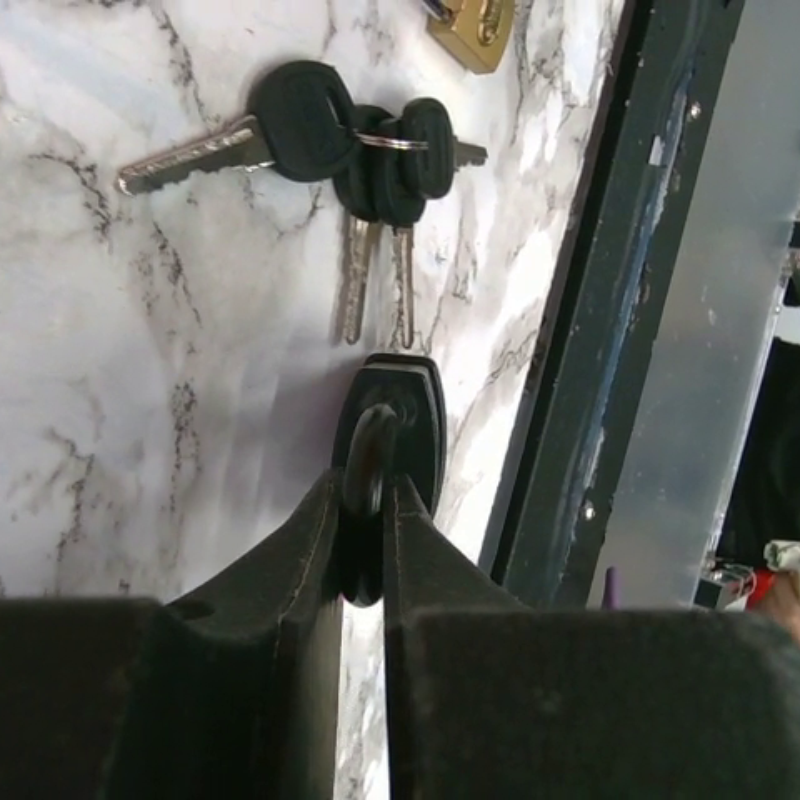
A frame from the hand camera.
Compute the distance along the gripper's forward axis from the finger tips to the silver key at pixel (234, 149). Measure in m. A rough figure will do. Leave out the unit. 0.06
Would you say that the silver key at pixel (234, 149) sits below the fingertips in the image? No
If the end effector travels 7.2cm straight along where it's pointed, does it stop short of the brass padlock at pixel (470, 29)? Yes
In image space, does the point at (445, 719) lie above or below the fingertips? Below
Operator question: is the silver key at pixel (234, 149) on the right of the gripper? No
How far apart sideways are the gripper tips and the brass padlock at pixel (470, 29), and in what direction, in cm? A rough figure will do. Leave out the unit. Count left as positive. -3
